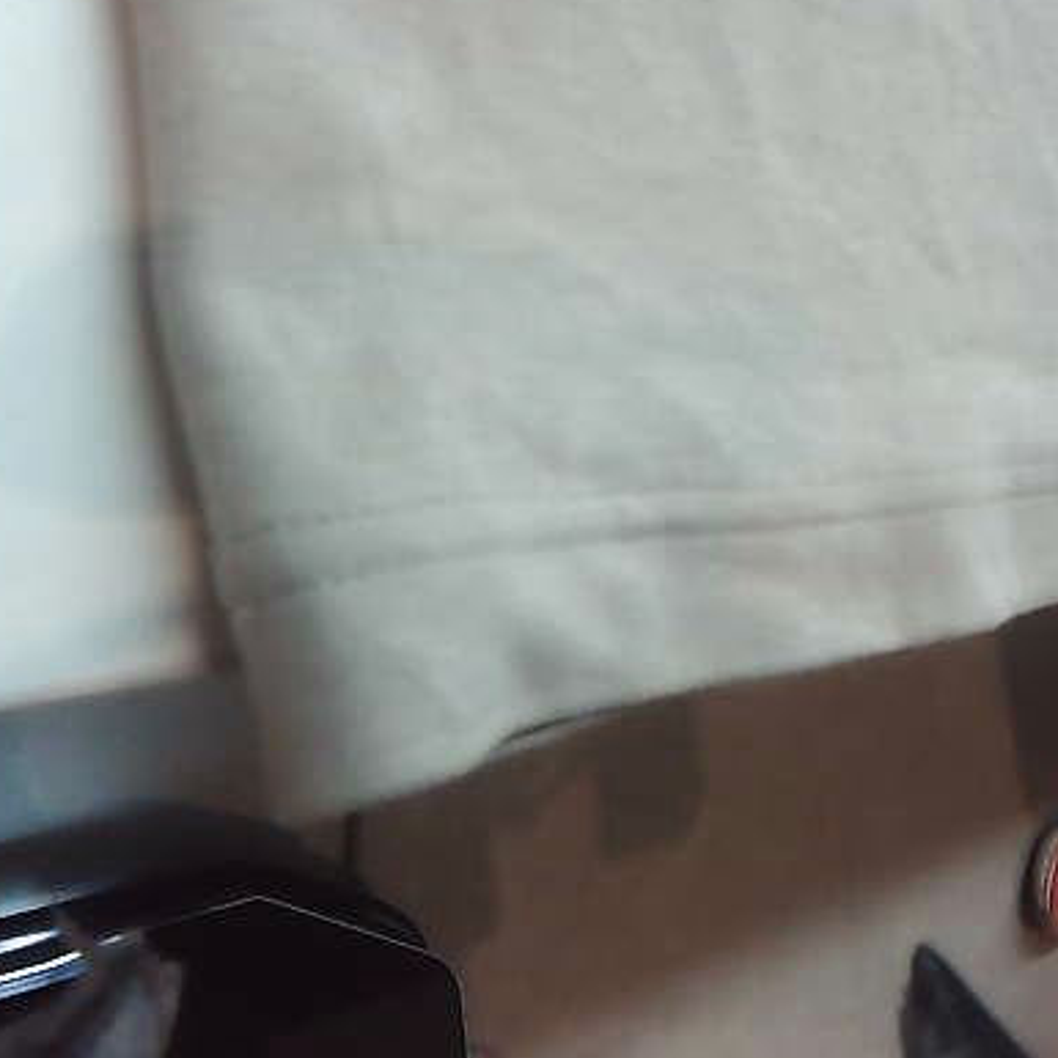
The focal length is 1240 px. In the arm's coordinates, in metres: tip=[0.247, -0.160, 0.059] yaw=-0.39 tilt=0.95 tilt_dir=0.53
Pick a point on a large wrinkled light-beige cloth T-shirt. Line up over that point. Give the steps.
Large wrinkled light-beige cloth T-shirt: at (845, 243)
Going straight down, the gripper lands at: (322, 934)
Offset right in the picture ≈ 0.071 m
Offset up in the picture ≈ 0.090 m
Picture right, in the arm's axes = (cos(yaw), sin(yaw)) = (cos(-0.39), sin(-0.39)) = (0.925, -0.380)
Picture up, in the arm's axes = (-sin(yaw), cos(yaw)) = (0.380, 0.925)
Move = offset right × picture right + offset up × picture up = 0.071 × (0.925, -0.380) + 0.090 × (0.380, 0.925) = (0.100, 0.056) m
Target = tip + move = (0.247, -0.160) + (0.100, 0.056) = (0.347, -0.104) m
Length of the move = √(0.100² + 0.056²) = 0.115 m
Lined up before moving (within 0.02 m)? 0.115 ≥ 0.02, so no
